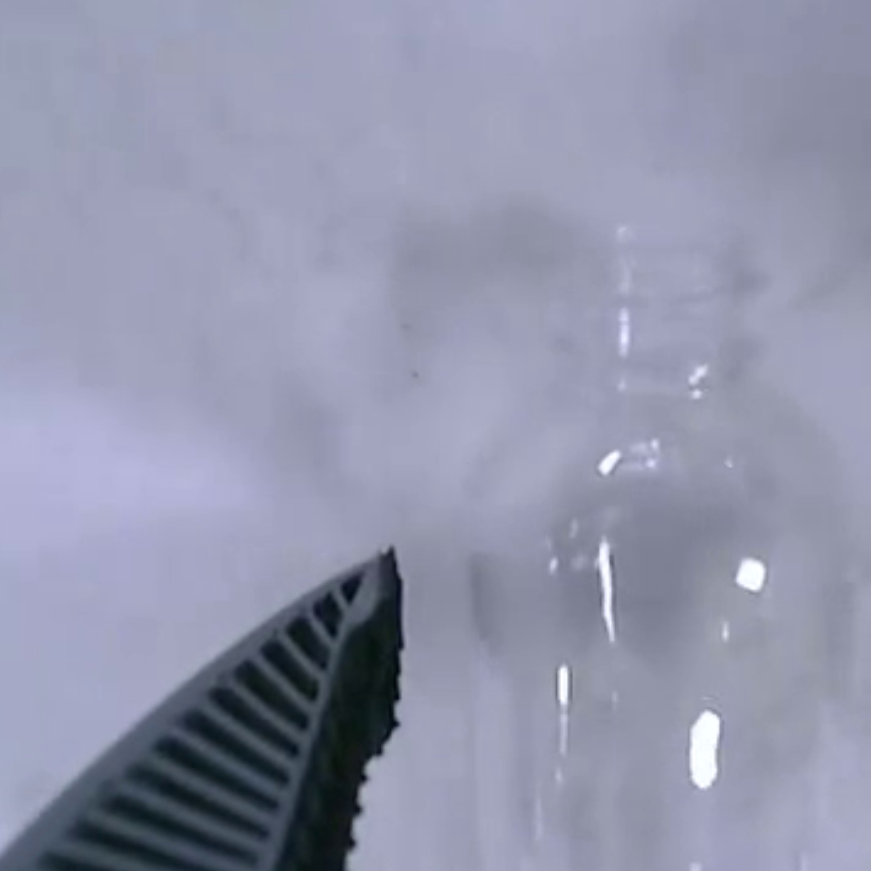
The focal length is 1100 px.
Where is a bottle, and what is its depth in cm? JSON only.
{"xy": [656, 593], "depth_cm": 14.9}
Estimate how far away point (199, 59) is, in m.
0.124
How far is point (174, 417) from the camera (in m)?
0.136
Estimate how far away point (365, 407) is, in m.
0.138
